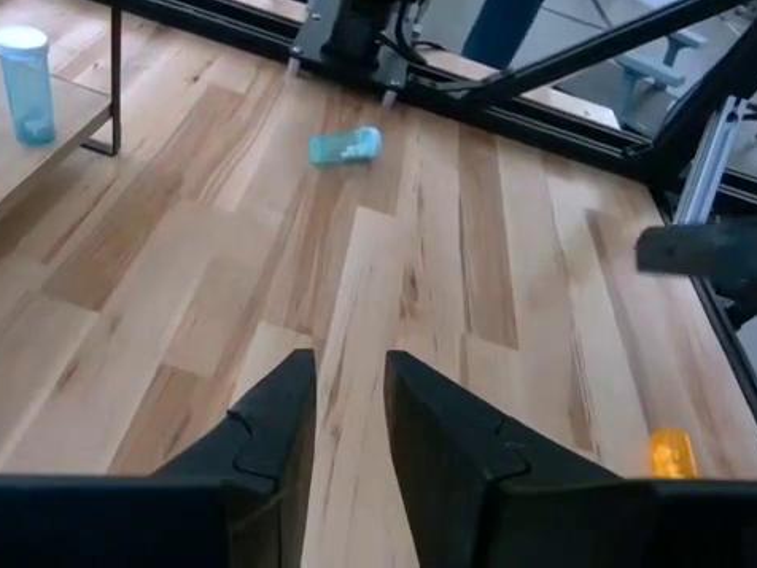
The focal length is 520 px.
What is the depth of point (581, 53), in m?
0.493
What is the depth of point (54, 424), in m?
0.247
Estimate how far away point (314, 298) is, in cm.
34.3
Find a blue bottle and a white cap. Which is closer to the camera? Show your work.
Blue bottle: at (357, 145), depth ≈ 44.7 cm
White cap: at (19, 40), depth ≈ 27.0 cm
Compare the depths: 27.0 < 44.7
Closer to the camera: white cap
